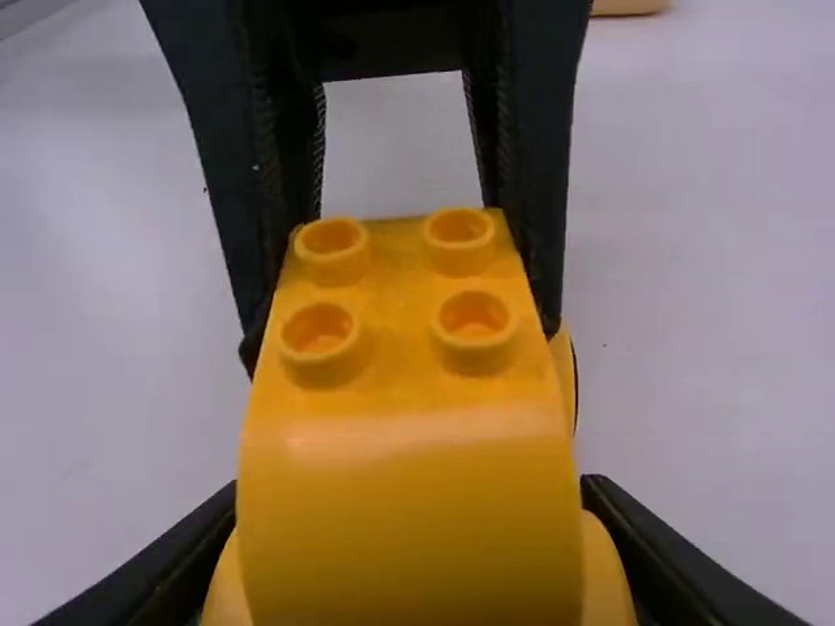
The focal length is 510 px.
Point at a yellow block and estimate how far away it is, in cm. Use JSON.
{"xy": [410, 494], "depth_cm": 5.3}
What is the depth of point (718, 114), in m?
0.245
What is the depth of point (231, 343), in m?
0.145
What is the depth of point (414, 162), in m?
0.219
